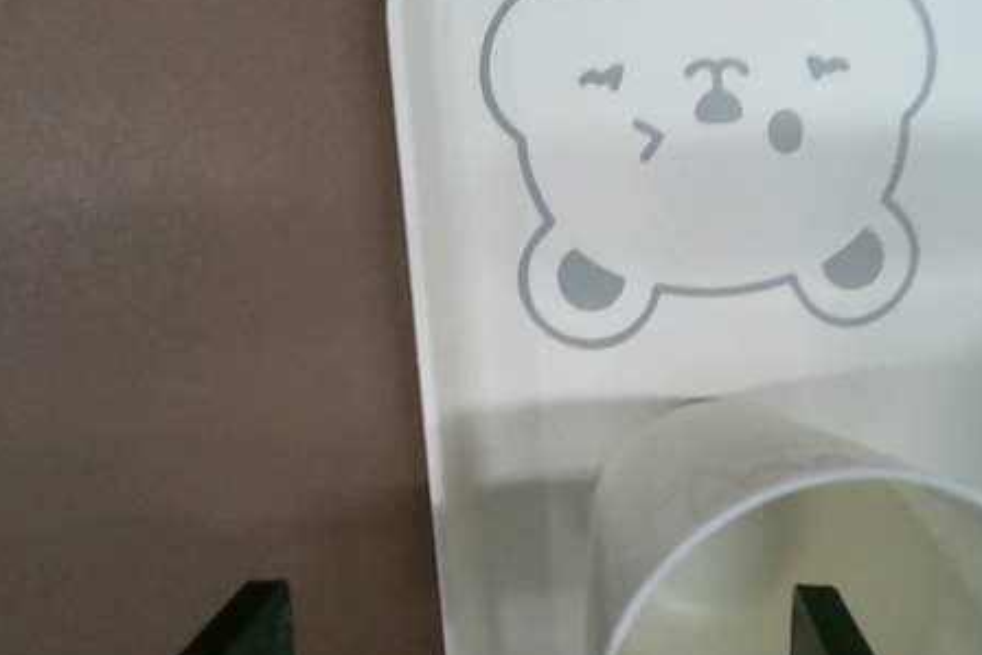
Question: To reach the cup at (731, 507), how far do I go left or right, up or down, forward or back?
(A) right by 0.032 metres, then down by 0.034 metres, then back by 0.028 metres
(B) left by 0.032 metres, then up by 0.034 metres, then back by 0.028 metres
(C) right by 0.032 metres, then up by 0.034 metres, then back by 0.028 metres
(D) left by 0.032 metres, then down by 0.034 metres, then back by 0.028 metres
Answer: (C)

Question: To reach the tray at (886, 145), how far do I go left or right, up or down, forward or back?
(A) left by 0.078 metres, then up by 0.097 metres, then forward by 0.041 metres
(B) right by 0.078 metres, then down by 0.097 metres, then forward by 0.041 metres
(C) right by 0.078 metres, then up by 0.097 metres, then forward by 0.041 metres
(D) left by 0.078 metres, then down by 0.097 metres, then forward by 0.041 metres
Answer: (C)

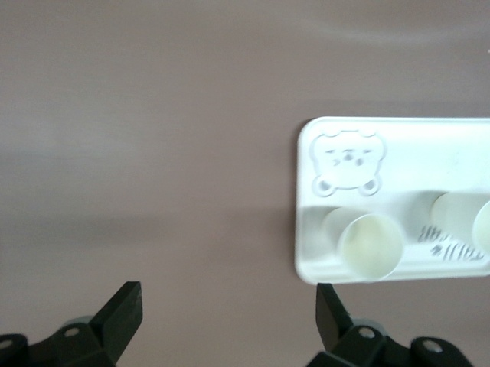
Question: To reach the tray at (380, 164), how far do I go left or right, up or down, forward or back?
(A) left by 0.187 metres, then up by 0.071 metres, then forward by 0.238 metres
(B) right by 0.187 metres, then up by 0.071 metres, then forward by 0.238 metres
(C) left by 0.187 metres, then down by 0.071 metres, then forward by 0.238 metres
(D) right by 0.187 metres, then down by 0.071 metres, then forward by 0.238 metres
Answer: (B)

